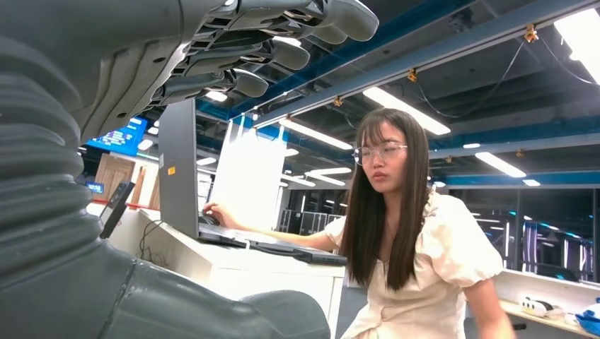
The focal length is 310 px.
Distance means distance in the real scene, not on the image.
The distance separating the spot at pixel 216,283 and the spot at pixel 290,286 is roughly 10 centimetres.
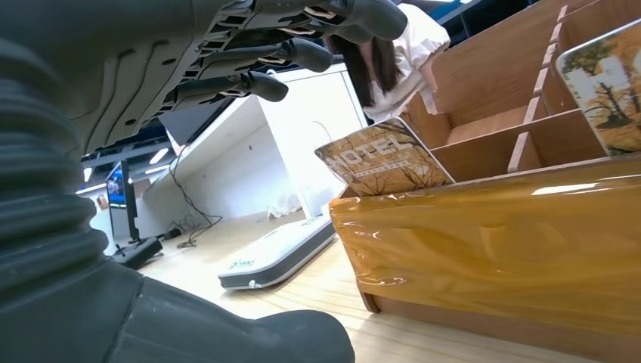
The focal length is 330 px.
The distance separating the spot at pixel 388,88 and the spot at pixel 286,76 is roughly 50 centimetres.
